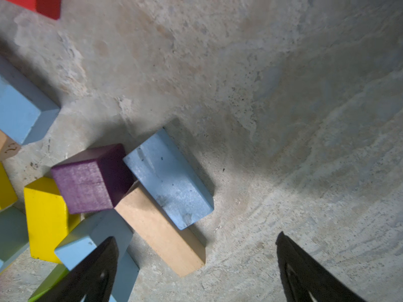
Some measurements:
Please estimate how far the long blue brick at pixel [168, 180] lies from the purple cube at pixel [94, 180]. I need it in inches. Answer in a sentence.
The 3D distance between the long blue brick at pixel [168, 180] and the purple cube at pixel [94, 180] comes to 1.6 in.

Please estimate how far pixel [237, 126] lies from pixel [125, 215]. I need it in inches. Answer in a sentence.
The 3D distance between pixel [237, 126] and pixel [125, 215] comes to 3.8 in.

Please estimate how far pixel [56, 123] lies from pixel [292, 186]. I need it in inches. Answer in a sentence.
The 3D distance between pixel [56, 123] and pixel [292, 186] comes to 6.7 in.

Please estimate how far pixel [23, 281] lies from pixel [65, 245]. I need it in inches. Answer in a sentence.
The 3D distance between pixel [23, 281] and pixel [65, 245] comes to 4.6 in.

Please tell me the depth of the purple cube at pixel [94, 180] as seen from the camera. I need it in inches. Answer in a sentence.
The camera sees the purple cube at pixel [94, 180] at a depth of 3.6 in.

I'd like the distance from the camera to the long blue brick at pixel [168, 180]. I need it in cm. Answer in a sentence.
The distance from the camera to the long blue brick at pixel [168, 180] is 10.7 cm.

